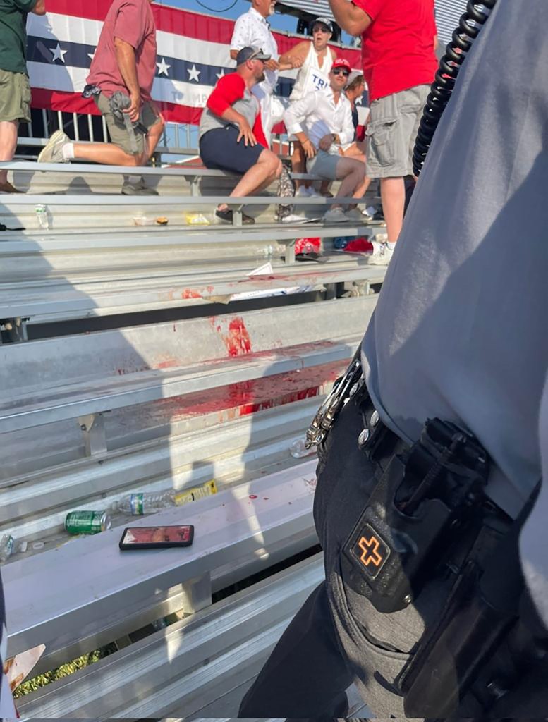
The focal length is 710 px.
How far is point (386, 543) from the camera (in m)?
1.027
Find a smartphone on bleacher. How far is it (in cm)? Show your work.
Location: (156, 537)
Opposite edges: (120, 539), (193, 534)
Span in the image = √((193 − 120)² + (539 − 534)²) = 73 px
Physical span ≈ 16.1 cm
Depth = focal length × physical span / span in the image = 710 × 16.1 / 73 = 156.6 cm
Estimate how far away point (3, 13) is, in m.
3.115
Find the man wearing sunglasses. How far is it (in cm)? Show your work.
Location: (330, 139)
Opposite edges: (333, 63), (343, 222)
Span in the image = √((343 − 333)² + (222 − 63)²) = 159 px
Physical span ≈ 106.0 cm
Depth = focal length × physical span / span in the image = 710 × 106.0 / 159 = 473.3 cm
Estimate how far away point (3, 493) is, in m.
1.758
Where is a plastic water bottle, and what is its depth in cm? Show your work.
Location: (145, 503)
Opposite edges: (115, 507), (174, 499)
Span in the image = √((174 − 115)² + (507 − 499)²) = 60 px
Physical span ≈ 15.9 cm
Depth = focal length × physical span / span in the image = 710 × 15.9 / 60 = 188.2 cm
